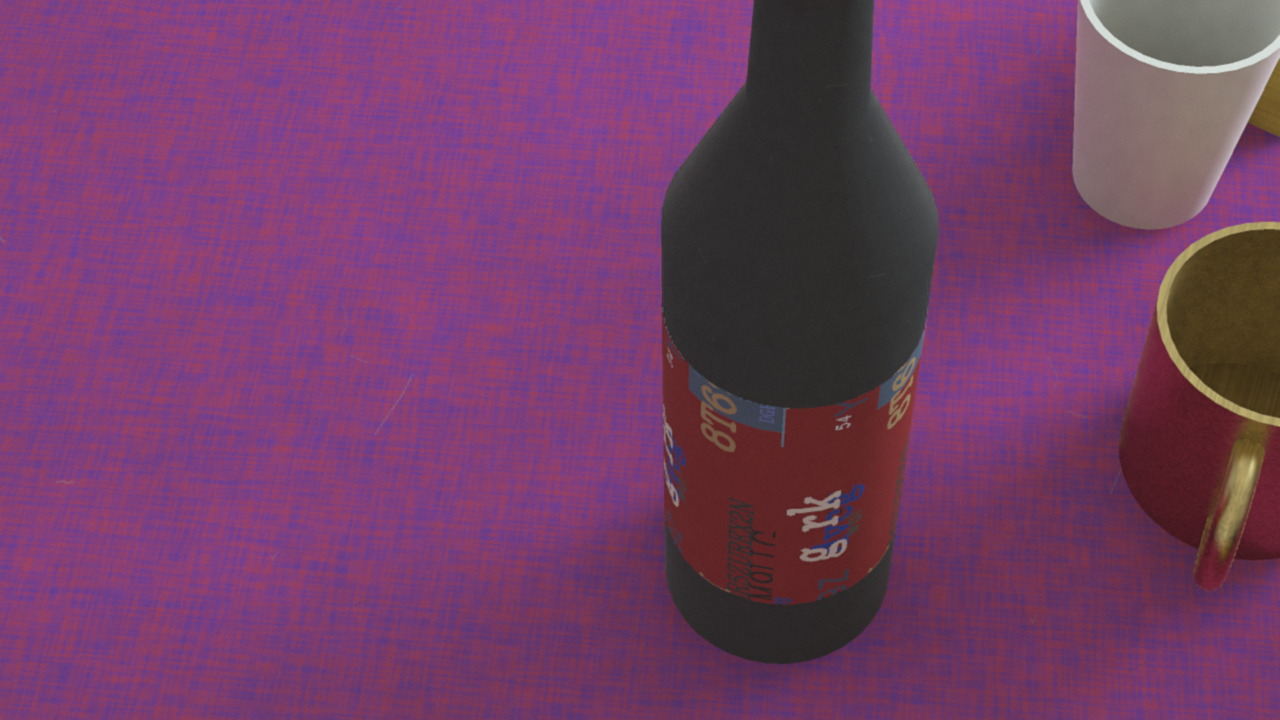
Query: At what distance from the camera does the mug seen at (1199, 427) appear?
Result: 74.2cm
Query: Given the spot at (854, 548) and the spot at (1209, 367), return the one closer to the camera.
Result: the spot at (854, 548)
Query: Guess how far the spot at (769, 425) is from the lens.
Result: 65.3cm
